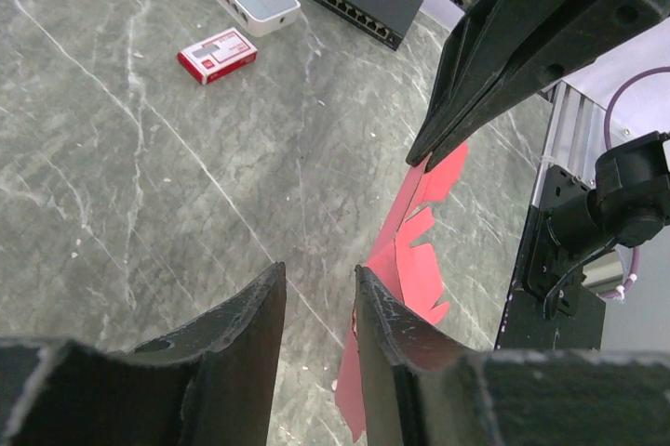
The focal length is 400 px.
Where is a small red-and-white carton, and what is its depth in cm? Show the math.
Location: (215, 56)
Endpoints: (209, 38), (226, 73)
Apparent size = √((226 − 209)² + (73 − 38)²) = 39 px
Real size ≈ 4.1 cm
Depth = focal length × real size / apparent size = 400 × 4.1 / 39 = 42.1 cm
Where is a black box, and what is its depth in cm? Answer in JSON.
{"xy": [382, 18], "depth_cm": 50.4}
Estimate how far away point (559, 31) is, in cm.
15.9
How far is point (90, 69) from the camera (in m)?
0.366
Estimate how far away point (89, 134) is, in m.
0.342
